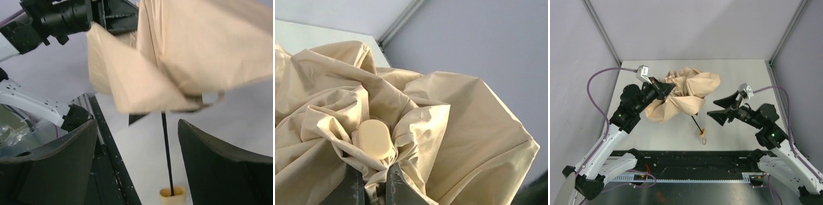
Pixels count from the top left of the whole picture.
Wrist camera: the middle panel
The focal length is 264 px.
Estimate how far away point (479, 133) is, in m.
0.192
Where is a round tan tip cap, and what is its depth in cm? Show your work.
Position in the image: (374, 139)
Edges: (359, 125), (392, 153)
Size in pixels = √((392 − 359)² + (153 − 125)²) = 43 px
Physical size ≈ 2.1 cm
Depth = focal length × physical size / size in pixels = 264 × 2.1 / 43 = 12.9 cm
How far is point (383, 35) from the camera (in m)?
0.987
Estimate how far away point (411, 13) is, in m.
0.913
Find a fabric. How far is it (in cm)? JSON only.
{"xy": [375, 180], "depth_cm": 10.8}
